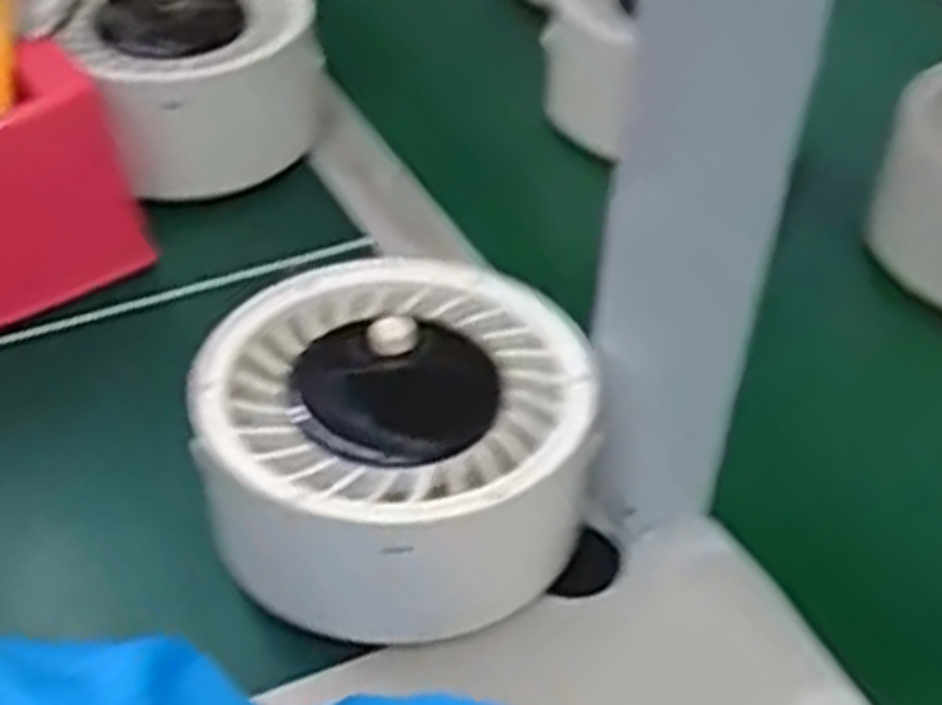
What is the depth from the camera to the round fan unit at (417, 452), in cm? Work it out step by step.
Edges: (187, 414), (599, 414)
Real span across the line of sight ≈ 15.3 cm
Span in the image = 599 - 187 = 412 px
Focal length ≈ 1260 px
Depth = focal length · real span / span in the image = 1260 · 15.3 / 412 = 46.8 cm
